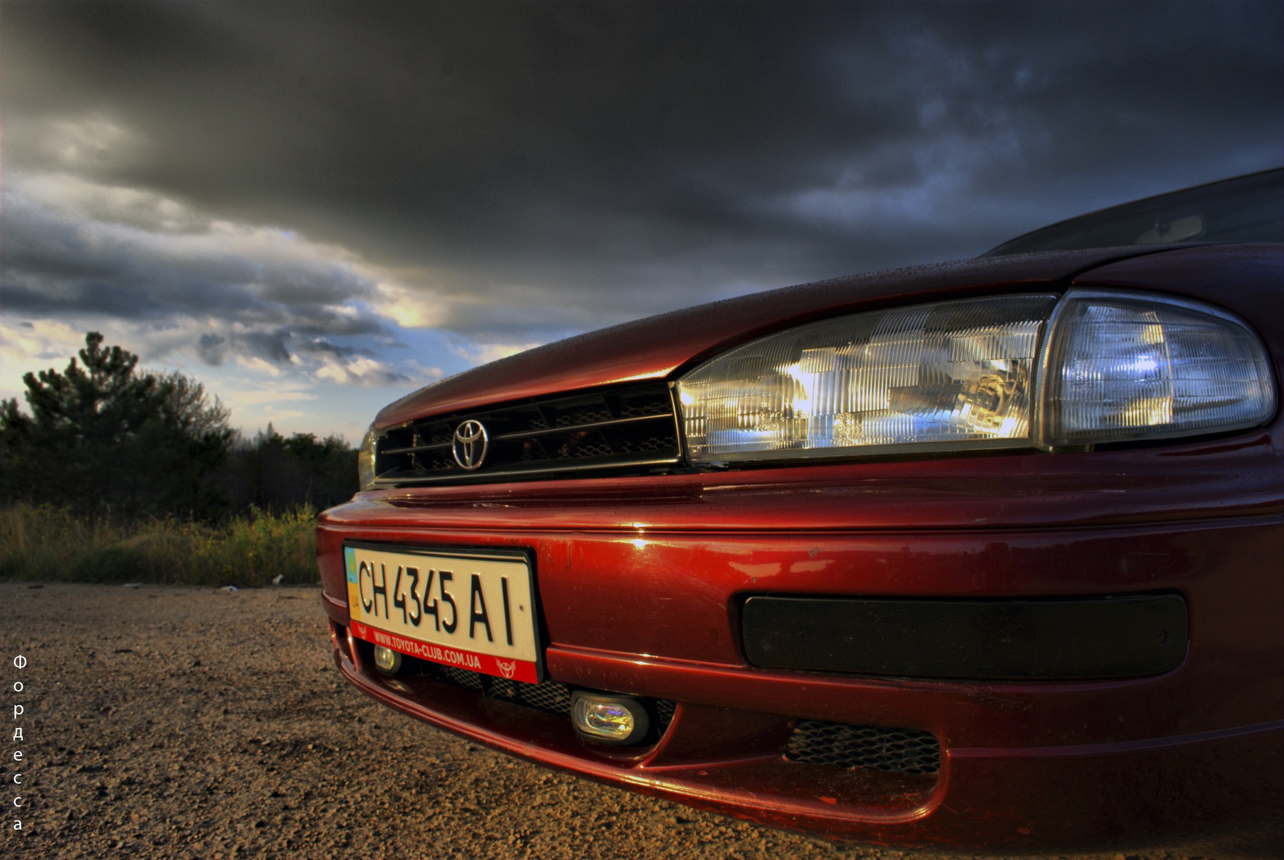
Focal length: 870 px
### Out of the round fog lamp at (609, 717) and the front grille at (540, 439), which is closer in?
the round fog lamp

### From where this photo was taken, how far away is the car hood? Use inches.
37.6 in

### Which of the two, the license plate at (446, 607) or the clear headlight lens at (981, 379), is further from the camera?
the license plate

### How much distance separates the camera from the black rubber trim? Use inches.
29.2 in

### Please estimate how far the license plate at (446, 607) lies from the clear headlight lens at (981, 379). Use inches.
26.7 in

